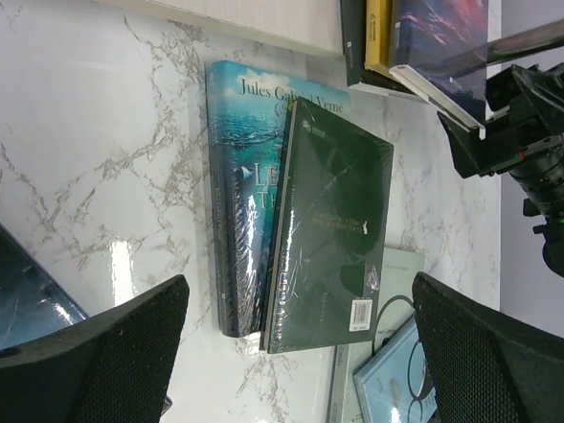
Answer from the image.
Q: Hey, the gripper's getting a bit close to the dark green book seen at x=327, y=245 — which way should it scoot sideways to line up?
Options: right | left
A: right
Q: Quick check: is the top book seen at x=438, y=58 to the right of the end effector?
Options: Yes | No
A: Yes
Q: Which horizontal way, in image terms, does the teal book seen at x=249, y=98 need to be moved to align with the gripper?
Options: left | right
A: right
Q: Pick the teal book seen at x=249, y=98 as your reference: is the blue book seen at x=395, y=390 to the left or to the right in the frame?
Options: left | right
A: right
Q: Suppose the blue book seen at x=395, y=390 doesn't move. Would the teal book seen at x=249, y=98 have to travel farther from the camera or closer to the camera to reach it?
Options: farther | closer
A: farther
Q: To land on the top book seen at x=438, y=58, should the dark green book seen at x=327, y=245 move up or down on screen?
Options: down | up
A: up
